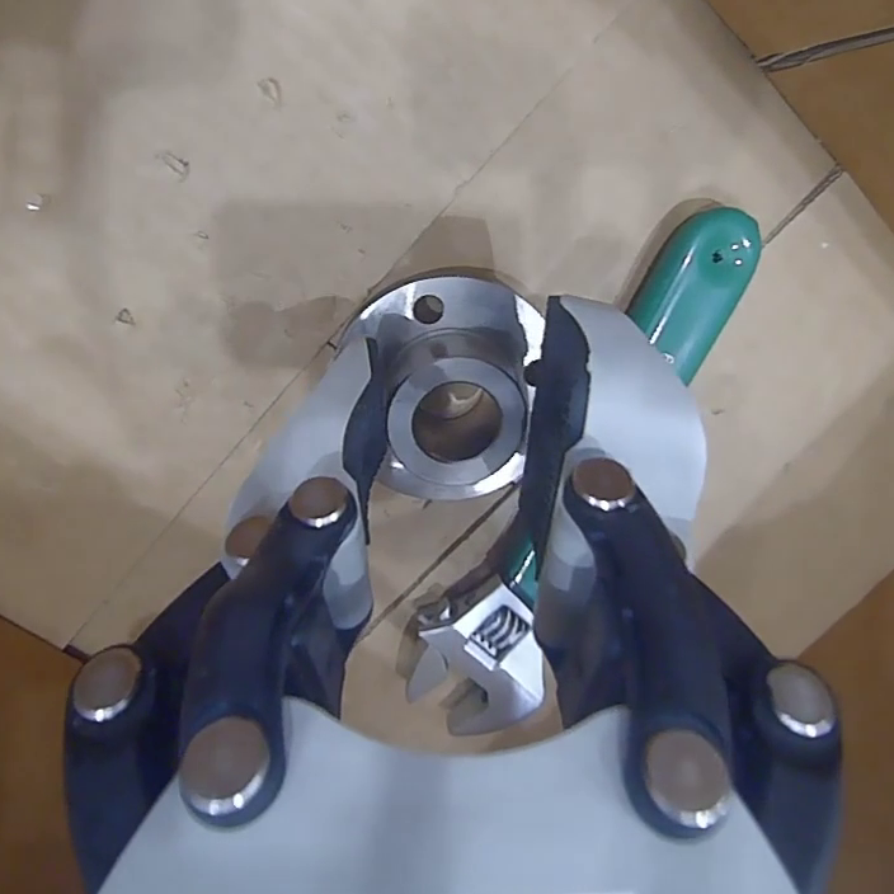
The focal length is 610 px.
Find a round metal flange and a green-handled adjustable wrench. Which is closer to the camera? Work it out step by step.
Round metal flange: at (456, 340), depth: about 13.4 cm
Green-handled adjustable wrench: at (478, 639), depth: about 16.2 cm
Depths: 13.4 < 16.2
Closer: round metal flange
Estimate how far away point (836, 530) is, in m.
0.18
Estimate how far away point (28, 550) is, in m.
0.15
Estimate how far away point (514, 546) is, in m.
0.16
